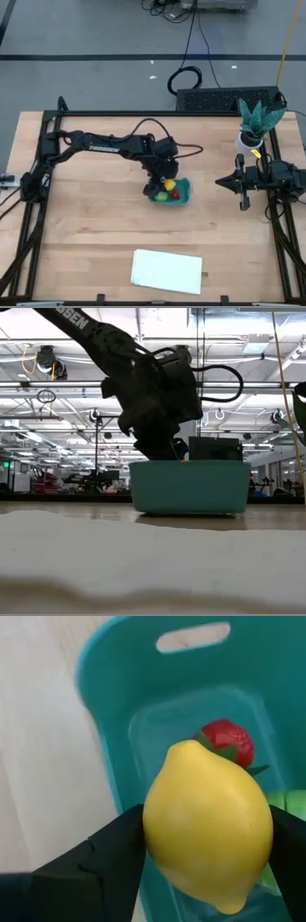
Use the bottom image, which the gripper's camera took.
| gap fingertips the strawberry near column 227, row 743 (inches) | 1.5 |
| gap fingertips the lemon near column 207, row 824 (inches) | 1.2 |
